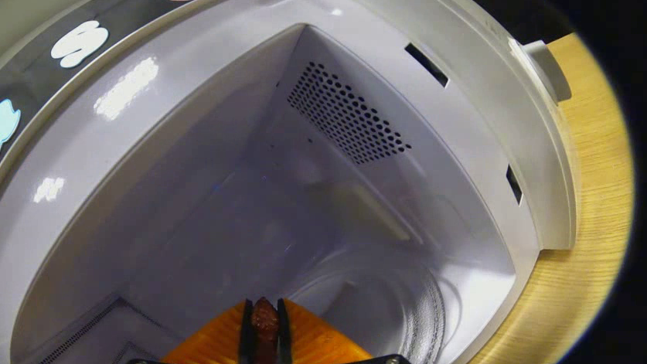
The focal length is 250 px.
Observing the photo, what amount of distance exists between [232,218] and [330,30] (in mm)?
248

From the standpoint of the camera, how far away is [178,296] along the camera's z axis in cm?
22.5

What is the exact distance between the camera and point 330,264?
26.9cm

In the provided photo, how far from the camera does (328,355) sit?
2.97 inches

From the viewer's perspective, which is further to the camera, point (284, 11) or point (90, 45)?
point (90, 45)

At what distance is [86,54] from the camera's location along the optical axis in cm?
32.3

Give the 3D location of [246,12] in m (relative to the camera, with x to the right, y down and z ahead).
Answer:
(-0.019, -0.062, 0.057)

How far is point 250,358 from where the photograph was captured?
67mm

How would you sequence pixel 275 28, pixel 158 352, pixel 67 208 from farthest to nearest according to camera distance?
pixel 158 352 > pixel 275 28 > pixel 67 208

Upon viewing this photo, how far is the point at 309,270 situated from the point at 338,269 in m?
0.049

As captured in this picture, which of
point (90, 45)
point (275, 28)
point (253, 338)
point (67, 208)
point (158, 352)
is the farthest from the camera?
point (90, 45)

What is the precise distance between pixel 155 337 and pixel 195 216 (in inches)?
7.54

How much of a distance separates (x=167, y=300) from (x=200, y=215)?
0.434 feet

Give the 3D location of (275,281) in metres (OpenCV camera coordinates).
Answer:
(-0.054, 0.141, 0.278)

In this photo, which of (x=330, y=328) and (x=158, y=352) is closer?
(x=330, y=328)

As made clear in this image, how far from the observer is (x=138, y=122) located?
0.044 m

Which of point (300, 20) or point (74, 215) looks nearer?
point (74, 215)

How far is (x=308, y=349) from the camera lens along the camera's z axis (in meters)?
0.079

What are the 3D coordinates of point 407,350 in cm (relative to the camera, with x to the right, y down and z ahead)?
(6.5, 11.9, 11.6)

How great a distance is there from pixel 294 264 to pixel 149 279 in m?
0.180

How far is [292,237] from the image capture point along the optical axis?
0.291 metres

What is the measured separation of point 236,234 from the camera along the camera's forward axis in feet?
0.870

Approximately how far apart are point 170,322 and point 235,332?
23.3cm
